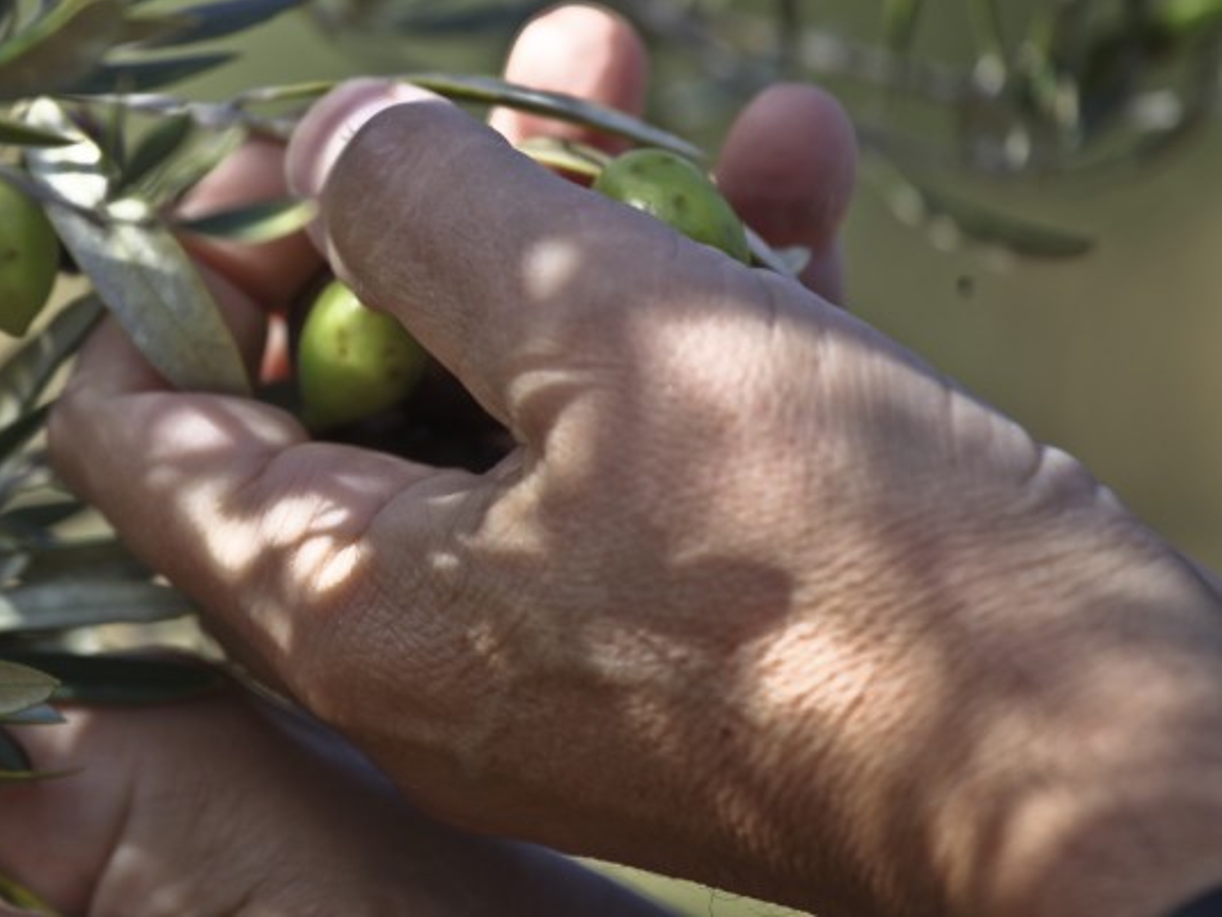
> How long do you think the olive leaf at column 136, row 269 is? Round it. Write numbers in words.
Five centimetres.
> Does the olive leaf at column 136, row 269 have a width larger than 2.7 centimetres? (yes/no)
No.
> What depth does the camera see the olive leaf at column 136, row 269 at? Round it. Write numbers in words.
Forty-four centimetres.
